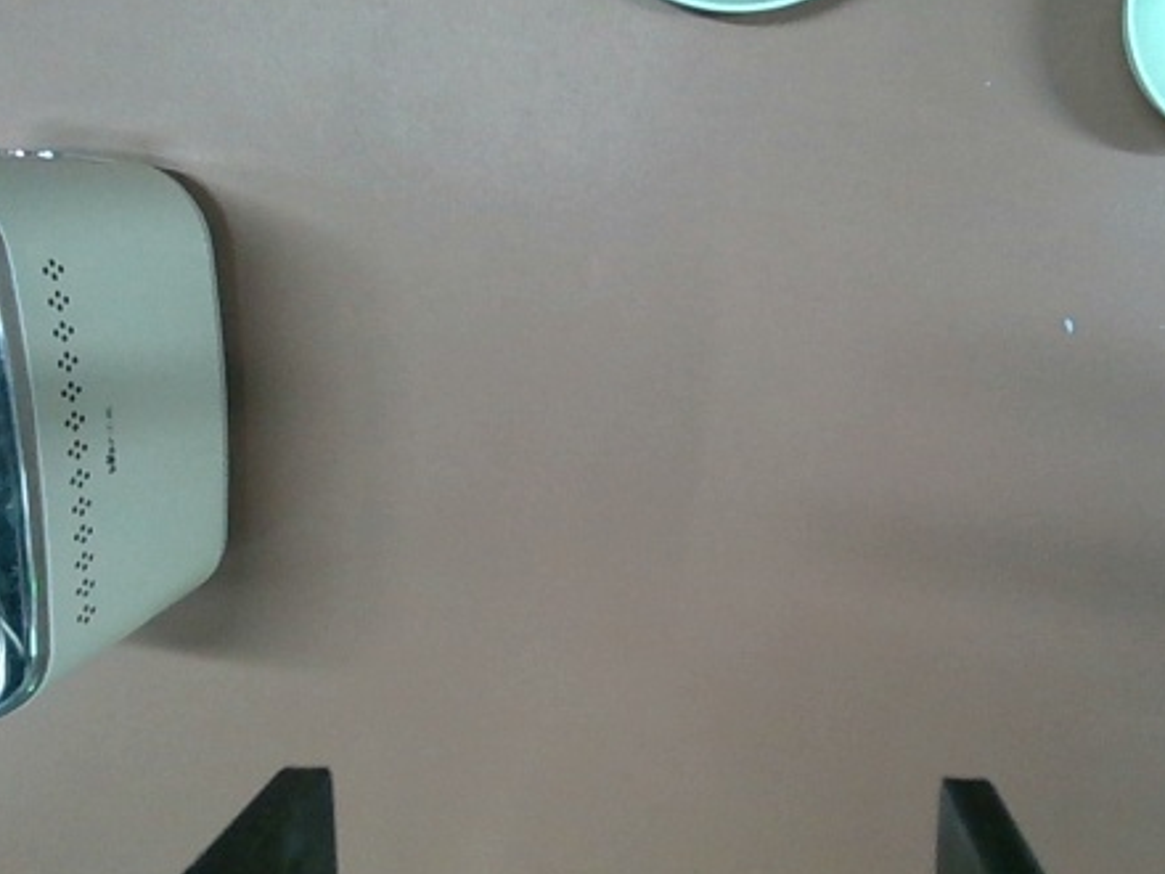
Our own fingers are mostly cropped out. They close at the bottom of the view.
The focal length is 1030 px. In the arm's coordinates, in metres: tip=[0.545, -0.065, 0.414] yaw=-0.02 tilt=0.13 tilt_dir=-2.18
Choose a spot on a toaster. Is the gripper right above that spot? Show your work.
Toaster: pixel (38, 422)
Going straight down, the gripper lands at: (739, 408)
Gap right in the picture ~ -0.292 m
Gap up in the picture ~ 0.021 m
Picture right, in the arm's axes = (cos(yaw), sin(yaw)) = (cos(-0.02), sin(-0.02)) = (1.000, -0.020)
Picture up, in the arm's axes = (-sin(yaw), cos(yaw)) = (0.020, 1.000)
Move = gap right * picture right + gap up * picture up = -0.292 * (1.000, -0.020) + 0.021 * (0.020, 1.000) = (-0.292, 0.027) m
New position = tip + move = (0.545, -0.065) + (-0.292, 0.027) = (0.253, -0.038) m
Distance to move = sqrt((-0.292)**2 + 0.027**2) = 0.293 m
Lined up (within 0.02 m)? 0.293 >= 0.02, so no
